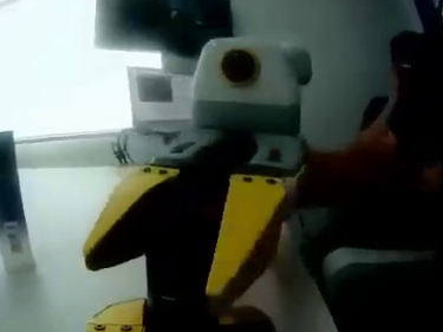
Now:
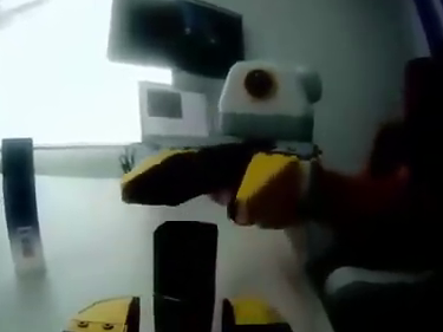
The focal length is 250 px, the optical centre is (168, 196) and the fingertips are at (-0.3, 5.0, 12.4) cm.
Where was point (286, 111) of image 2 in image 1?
[270, 95]
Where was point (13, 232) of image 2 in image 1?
[0, 228]
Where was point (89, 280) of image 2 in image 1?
[80, 272]
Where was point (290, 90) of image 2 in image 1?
[274, 70]
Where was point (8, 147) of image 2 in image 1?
out of view
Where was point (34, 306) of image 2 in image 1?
[25, 302]
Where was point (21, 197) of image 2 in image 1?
[6, 193]
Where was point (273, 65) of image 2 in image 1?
[253, 43]
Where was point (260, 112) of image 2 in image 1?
[241, 99]
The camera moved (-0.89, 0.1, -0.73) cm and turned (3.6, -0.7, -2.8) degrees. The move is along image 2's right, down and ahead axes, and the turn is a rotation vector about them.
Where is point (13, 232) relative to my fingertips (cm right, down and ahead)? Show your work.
In image 1: (0, 228)
Lens distortion: too large to triangulate
Estimated depth: about 19.0 cm
Right of the camera: about -13.8 cm
Down from the camera: about 3.2 cm
From the fingertips = (right, down, depth) - fingertips = (-13.8, 3.2, 19.0) - (-0.3, 5.0, 12.4) = (-13.5, -1.8, 6.6) cm
Between the fingers? no
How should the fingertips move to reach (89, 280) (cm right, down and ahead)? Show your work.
In image 1: (80, 272)
Lens distortion: too large to triangulate
Estimated depth: about 22.7 cm
Right of the camera: about -7.8 cm
Down from the camera: about 8.3 cm
From the fingertips = (right, down, depth) - fingertips = (-7.8, 8.3, 22.7) - (-0.3, 5.0, 12.4) = (-7.5, 3.3, 10.3) cm
Between the fingers? no
